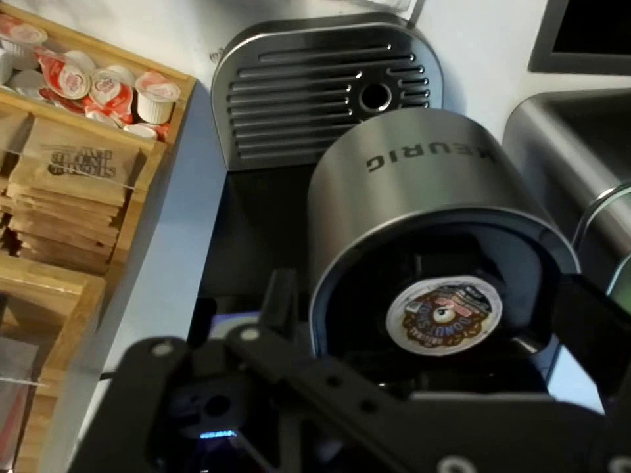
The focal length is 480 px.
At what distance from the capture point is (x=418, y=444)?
0.07m

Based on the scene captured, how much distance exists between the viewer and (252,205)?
406 millimetres

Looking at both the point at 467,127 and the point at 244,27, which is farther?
the point at 244,27

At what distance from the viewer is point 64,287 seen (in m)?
0.22

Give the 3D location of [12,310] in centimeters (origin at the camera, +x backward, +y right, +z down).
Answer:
(-22.2, -13.6, 3.3)

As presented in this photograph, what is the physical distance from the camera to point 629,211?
0.32 metres

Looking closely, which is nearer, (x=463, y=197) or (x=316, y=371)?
(x=316, y=371)

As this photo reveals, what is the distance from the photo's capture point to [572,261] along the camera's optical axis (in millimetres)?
194

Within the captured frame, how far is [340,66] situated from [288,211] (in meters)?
0.13

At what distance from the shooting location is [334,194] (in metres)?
0.23

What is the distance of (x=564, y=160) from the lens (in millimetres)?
382

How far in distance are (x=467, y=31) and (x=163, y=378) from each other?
1.364 feet

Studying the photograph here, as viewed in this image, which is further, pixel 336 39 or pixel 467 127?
pixel 336 39

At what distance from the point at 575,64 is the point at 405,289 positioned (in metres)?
0.36

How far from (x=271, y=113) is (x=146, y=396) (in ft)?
1.16

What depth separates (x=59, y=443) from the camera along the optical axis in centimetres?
23.8

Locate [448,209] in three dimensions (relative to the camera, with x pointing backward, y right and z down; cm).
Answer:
(-17.7, 5.0, -1.0)

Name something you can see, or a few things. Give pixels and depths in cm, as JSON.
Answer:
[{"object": "pod-like bottle", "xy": [444, 316], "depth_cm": 21.3}]
